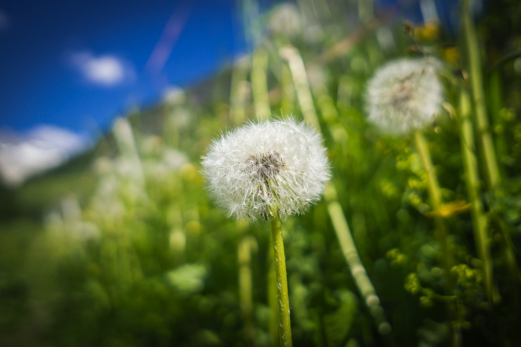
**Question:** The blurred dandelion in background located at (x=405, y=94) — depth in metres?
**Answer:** 0.177 metres

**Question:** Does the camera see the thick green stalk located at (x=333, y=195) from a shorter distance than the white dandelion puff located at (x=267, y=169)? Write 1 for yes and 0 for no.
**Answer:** 0

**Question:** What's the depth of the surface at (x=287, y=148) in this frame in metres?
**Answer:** 0.121 metres

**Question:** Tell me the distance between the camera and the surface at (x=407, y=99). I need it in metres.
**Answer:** 0.176 metres

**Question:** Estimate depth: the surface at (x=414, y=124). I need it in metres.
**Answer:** 0.165 metres

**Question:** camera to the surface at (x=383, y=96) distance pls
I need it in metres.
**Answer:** 0.184 metres

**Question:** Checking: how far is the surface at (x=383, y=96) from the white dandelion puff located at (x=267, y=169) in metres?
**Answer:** 0.100 metres

